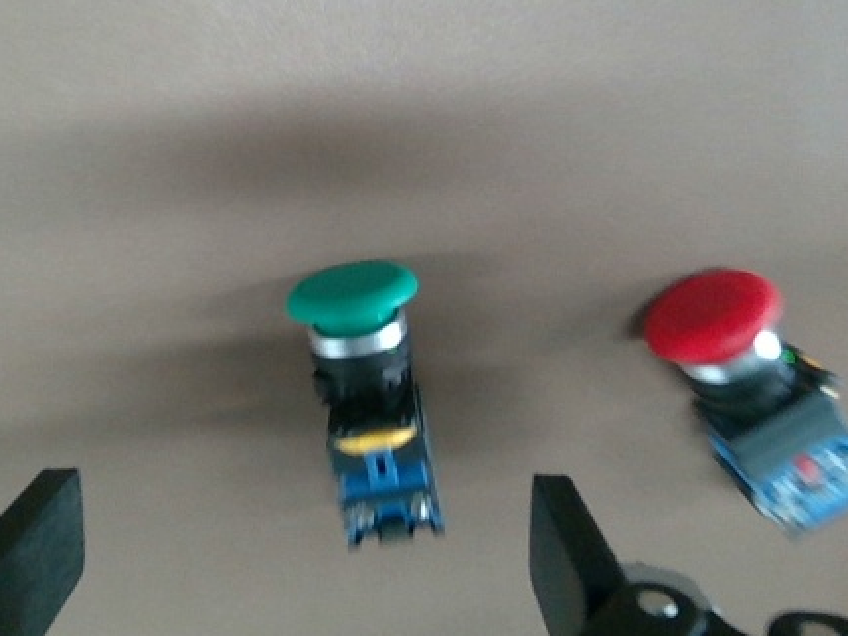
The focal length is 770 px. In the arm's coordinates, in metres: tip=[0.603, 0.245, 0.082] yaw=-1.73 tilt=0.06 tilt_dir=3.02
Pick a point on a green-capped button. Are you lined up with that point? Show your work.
Green-capped button: at (348, 301)
Where the gripper would land: (325, 386)
Error right in the picture: about 0.007 m
Error up in the picture: about 0.025 m
Picture right, in the arm's axes = (cos(yaw), sin(yaw)) = (cos(-1.73), sin(-1.73)) = (-0.159, -0.987)
Picture up, in the arm's axes = (-sin(yaw), cos(yaw)) = (0.987, -0.159)
Move = error right * picture right + error up * picture up = 0.007 * (-0.159, -0.987) + 0.025 * (0.987, -0.159) = (0.024, -0.011) m
New position = tip + move = (0.603, 0.245) + (0.024, -0.011) = (0.627, 0.234) m
Length of the move = sqrt(0.024^2 + (-0.011)^2) = 0.026 m
Lined up (within 0.02 m)? 0.026 >= 0.02, so no
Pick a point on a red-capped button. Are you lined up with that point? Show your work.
Red-capped button: at (712, 313)
Where the gripper would land: (325, 386)
Error right in the picture: about 0.115 m
Error up in the picture: about 0.018 m
Picture right, in the arm's axes = (cos(yaw), sin(yaw)) = (cos(-1.73), sin(-1.73)) = (-0.159, -0.987)
Picture up, in the arm's axes = (-sin(yaw), cos(yaw)) = (0.987, -0.159)
Move = error right * picture right + error up * picture up = 0.115 * (-0.159, -0.987) + 0.018 * (0.987, -0.159) = (-0.001, -0.116) m
New position = tip + move = (0.603, 0.245) + (-0.001, -0.116) = (0.602, 0.129) m
Length of the move = sqrt((-0.001)^2 + (-0.116)^2) = 0.116 m
Lined up (within 0.02 m)? 0.116 >= 0.02, so no
